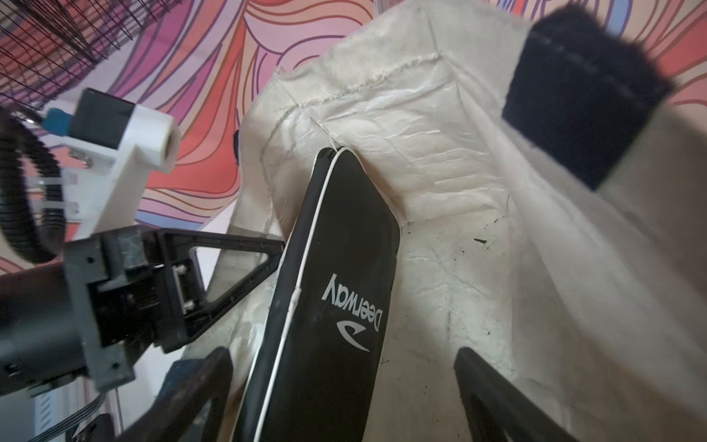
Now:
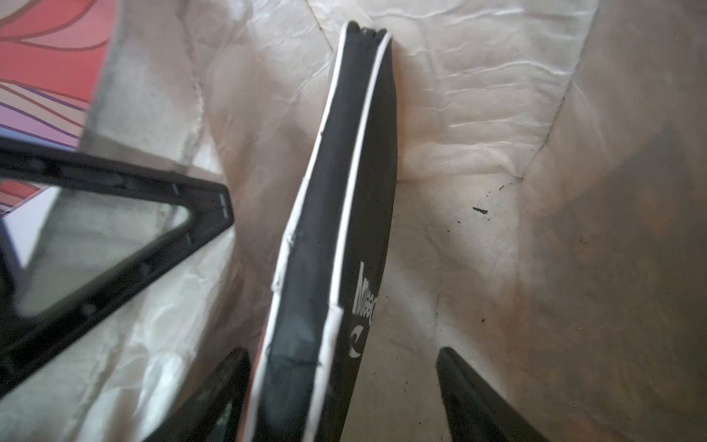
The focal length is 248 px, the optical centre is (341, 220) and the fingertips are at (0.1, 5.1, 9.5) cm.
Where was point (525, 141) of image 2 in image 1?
[496, 187]
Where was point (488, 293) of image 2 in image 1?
[491, 309]
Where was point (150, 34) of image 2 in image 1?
[251, 181]
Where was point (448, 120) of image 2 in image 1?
[432, 180]
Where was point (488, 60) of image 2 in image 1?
[436, 150]
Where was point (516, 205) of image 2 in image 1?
[508, 234]
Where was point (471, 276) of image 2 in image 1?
[476, 295]
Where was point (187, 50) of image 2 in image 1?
[265, 178]
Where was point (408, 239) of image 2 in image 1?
[423, 268]
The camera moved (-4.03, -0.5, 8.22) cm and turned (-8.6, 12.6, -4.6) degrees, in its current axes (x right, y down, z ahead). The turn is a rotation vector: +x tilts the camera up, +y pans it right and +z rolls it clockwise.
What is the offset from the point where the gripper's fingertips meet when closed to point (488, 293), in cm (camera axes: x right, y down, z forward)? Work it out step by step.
Same point in image 1: (491, 309)
Lens distortion: small
Without the rotation = (491, 309) rotated by (8.6, -12.6, 4.6) degrees = (415, 271)
Shift in x = 415 − 488 = -73 px
Pixels from centre = 415 − 341 = 74 px
Depth = (focal length × move right − pixels from centre × move ahead) ÷ shift = (248 × (-4.03) − 74 × 8.22) ÷ (-73) = (-999.44 − 608.28) ÷ (-73) = -1607.72 ÷ (-73) = 22.0 cm
Right of the camera ≈ 13.1 cm
Down from the camera ≈ 6.0 cm
Offset = (right, down, depth) − fingertips = (13.1, 6.0, 22.0) − (0.1, 5.1, 9.5) = (13.0, 0.9, 12.5) cm
Is that point where the fingertips would close? no
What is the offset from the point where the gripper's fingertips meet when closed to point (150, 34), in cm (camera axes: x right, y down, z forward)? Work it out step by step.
Same point in image 1: (251, 181)
Lens distortion: small
Without the rotation = (251, 181) rotated by (8.6, -12.6, 4.6) degrees = (183, 124)
Shift in y = 124 − 34 = 90 px
Pixels from centre = 124 − 220 = -96 px
Depth = (focal length × move down − pixels from centre × move ahead) ÷ shift = (248 × (-0.5) − (-96) × 8.22) ÷ 90 = (-124 − (-789.12)) ÷ 90 = 665.12 ÷ 90 = 7.4 cm
Right of the camera ≈ -5.7 cm
Down from the camera ≈ -5.2 cm
Offset = (right, down, depth) − fingertips = (-5.7, -5.2, 7.4) − (0.1, 5.1, 9.5) = (-5.8, -10.3, -2.1) cm
Is that point where the fingertips would close? no
